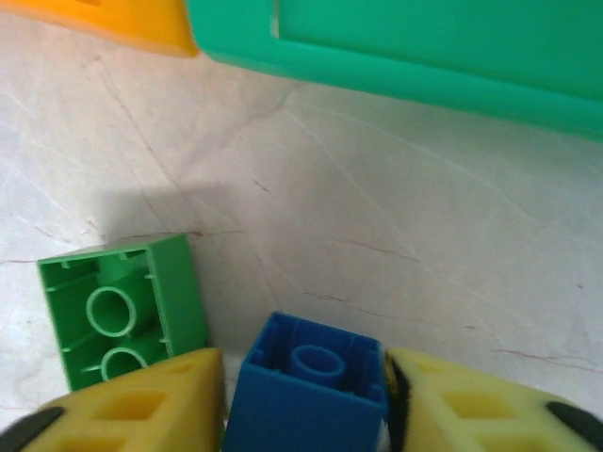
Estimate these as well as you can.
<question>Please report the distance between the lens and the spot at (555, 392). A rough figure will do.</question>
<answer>Maybe 0.10 meters.</answer>
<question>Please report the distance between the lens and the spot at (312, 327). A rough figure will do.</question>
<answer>Maybe 0.10 meters.</answer>
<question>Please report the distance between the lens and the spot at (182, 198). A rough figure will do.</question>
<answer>Maybe 0.11 meters.</answer>
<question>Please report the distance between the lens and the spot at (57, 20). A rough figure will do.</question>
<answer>Maybe 0.08 meters.</answer>
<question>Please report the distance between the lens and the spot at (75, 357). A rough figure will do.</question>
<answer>Maybe 0.10 meters.</answer>
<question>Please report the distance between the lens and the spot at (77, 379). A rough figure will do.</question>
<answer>Maybe 0.10 meters.</answer>
